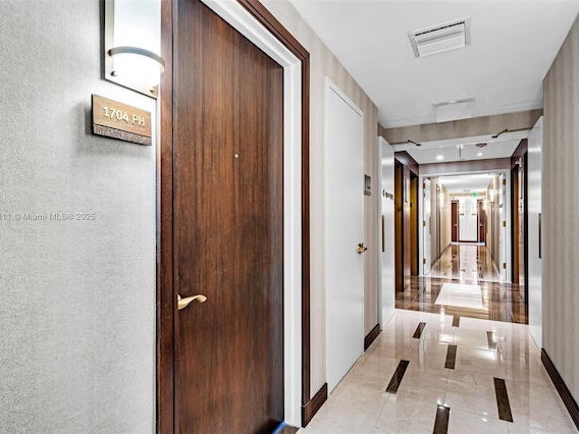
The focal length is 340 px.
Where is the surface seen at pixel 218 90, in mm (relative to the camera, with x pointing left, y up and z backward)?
(323, 579, -1564)

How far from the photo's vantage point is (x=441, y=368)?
2.84m

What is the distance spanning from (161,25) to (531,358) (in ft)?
12.2

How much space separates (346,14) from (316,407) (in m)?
2.46

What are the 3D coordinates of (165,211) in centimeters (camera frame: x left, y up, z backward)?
(42, 2, -117)

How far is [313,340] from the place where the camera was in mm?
2199

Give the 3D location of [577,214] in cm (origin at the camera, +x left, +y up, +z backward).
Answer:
(-173, 2, -206)

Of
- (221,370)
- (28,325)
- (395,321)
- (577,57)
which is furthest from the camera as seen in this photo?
(395,321)

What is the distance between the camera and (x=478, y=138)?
411 centimetres

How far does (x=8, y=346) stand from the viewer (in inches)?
30.7

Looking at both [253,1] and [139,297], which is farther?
[253,1]

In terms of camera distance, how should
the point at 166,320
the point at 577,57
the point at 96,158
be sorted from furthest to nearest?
the point at 577,57, the point at 166,320, the point at 96,158

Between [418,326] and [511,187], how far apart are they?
415cm

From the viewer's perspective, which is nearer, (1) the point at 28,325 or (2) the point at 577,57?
(1) the point at 28,325

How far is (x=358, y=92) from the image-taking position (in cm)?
316

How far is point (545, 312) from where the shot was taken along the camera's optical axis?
292cm

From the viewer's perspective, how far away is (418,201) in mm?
7134

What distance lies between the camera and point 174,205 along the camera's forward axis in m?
1.23

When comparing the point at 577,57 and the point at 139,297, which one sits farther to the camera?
the point at 577,57

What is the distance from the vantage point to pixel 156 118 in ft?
3.74

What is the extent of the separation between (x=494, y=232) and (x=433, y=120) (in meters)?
6.19

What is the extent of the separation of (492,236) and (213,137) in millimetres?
10388

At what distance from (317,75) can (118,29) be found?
1541mm
